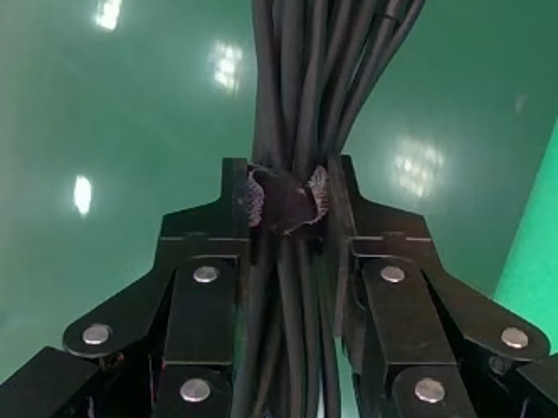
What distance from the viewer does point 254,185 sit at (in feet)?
0.513

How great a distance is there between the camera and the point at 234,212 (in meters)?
0.144

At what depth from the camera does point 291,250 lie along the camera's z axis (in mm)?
159

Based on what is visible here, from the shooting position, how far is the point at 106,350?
0.106m

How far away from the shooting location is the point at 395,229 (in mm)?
140

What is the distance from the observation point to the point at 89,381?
100 millimetres

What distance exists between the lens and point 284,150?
0.161 meters

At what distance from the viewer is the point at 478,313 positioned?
0.385 ft

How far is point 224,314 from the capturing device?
4.38 inches
